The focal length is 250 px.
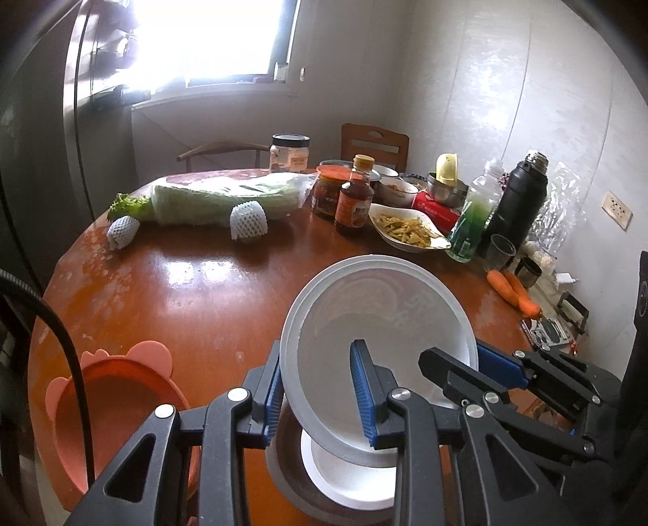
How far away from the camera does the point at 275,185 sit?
421mm

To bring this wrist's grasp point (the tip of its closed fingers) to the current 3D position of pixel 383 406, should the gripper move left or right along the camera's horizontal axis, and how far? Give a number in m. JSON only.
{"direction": "right", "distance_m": 0.021}

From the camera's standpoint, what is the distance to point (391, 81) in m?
1.116

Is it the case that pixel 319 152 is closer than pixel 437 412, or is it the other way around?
pixel 437 412

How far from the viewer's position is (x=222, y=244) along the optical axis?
39.0 cm

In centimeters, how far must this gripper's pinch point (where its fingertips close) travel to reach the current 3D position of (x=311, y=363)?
1.1

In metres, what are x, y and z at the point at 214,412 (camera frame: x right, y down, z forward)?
(-0.035, 0.042, 0.067)

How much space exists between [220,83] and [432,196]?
1197 millimetres

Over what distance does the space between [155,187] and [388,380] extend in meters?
0.463

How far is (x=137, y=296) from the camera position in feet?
0.914

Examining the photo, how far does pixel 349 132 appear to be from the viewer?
112.6 centimetres

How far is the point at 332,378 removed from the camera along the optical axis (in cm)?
13.4

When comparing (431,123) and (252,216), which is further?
(431,123)

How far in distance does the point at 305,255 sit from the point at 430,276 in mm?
287

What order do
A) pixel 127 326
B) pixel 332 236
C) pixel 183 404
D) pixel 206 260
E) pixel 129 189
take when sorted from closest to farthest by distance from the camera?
pixel 183 404, pixel 127 326, pixel 206 260, pixel 332 236, pixel 129 189

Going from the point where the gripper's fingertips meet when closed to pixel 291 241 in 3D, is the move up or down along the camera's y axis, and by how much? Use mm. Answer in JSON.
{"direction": "up", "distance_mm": 106}

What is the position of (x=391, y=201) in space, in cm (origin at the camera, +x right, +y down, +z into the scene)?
(17.7, -20.5, 58.6)

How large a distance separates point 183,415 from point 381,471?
195 millimetres

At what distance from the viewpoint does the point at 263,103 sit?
1053 mm

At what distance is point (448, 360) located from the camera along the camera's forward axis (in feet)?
0.356

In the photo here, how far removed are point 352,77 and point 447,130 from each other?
63.0cm

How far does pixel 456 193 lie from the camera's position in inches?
18.73

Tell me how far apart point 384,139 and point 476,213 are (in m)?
1.041

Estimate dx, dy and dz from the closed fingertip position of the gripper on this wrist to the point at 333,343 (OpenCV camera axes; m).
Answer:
(0.007, 0.001, 0.013)

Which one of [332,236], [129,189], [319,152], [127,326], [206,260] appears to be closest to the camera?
[127,326]

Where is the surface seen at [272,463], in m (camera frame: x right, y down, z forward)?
(-0.036, 0.133, 0.145)

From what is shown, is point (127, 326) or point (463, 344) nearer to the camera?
point (463, 344)
